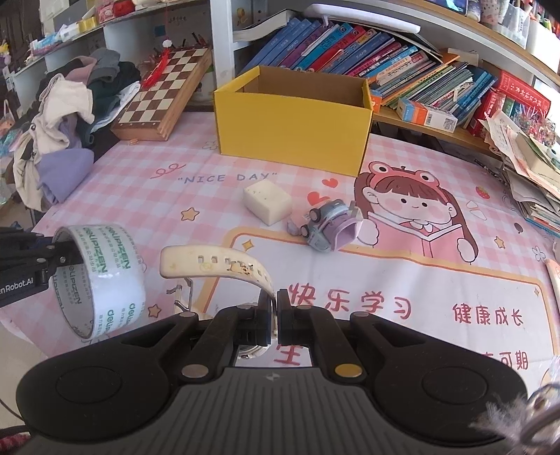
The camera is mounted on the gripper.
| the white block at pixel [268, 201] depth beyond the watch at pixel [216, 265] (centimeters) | 20 |
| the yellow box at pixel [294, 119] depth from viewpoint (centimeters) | 35 |
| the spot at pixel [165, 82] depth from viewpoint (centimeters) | 49 |
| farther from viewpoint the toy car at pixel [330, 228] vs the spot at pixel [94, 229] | toy car at pixel [330, 228] |
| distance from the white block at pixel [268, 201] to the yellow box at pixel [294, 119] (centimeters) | 14 |
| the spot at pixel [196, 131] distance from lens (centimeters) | 51 |
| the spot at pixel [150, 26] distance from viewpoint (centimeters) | 63 |
